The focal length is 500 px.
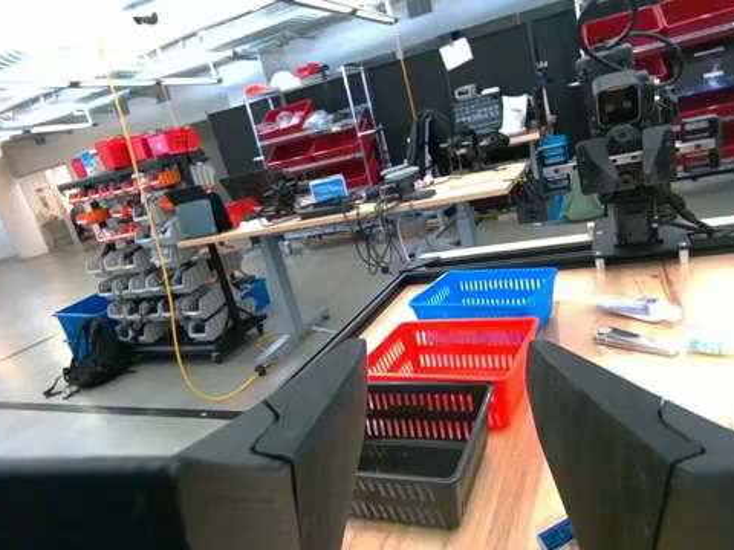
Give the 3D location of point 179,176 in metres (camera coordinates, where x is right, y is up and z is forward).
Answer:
(-1.026, 0.543, 2.812)

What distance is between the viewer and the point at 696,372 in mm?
402

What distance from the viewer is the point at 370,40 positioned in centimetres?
448.1

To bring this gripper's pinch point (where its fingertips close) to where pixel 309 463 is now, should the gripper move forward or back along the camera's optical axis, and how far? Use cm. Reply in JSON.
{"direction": "back", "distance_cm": 4.1}

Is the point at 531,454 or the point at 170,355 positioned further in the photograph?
the point at 170,355

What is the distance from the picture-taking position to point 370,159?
14.570ft

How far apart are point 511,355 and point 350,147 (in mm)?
4178

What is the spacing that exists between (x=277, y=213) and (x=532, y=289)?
7.185 ft

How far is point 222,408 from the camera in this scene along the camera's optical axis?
8.219ft

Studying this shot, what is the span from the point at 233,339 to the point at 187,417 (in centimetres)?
76.9

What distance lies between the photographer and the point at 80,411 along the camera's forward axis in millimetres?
2882

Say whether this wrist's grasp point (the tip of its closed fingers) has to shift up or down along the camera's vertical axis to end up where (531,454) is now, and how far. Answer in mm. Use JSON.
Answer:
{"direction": "down", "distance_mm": 116}

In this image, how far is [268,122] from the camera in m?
4.609

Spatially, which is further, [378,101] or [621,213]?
[378,101]

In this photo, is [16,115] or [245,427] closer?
[245,427]

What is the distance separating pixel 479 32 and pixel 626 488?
4574 mm

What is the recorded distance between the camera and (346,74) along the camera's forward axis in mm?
4426

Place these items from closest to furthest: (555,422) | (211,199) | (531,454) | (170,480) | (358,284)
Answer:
(170,480) → (555,422) → (531,454) → (211,199) → (358,284)

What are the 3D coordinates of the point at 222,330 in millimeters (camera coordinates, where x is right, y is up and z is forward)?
(-896, -349, 3165)

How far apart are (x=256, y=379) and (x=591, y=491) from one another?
2.778 m

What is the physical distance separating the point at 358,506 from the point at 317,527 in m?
0.297

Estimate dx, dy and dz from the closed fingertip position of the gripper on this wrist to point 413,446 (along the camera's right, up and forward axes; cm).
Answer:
(2.1, -12.2, 29.9)

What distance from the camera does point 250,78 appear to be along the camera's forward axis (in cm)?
478.4

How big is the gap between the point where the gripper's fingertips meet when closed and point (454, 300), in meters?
0.554

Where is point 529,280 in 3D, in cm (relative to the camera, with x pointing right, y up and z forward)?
(20.0, -0.7, 59.3)

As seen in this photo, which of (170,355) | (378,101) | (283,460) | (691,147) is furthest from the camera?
(378,101)

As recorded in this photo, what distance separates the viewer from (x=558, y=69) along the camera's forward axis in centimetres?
390.9
